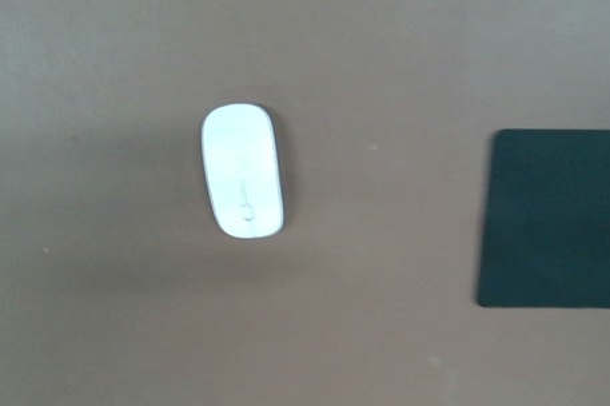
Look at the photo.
The longest measurement of the mouse located at [238, 138] is around 11 cm.
The mouse located at [238, 138] has a width of 6 cm.
Looking through the camera, the mouse located at [238, 138] is about 42 cm away.
